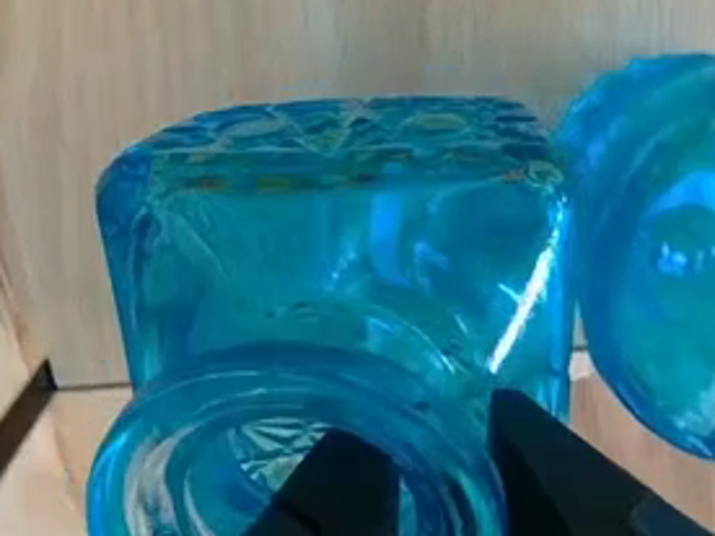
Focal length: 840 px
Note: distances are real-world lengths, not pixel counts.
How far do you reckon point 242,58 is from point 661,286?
around 0.149 m
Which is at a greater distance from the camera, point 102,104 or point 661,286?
point 102,104
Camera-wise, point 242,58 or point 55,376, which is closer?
point 242,58
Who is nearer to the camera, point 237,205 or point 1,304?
point 237,205
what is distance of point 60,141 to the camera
around 0.252 m
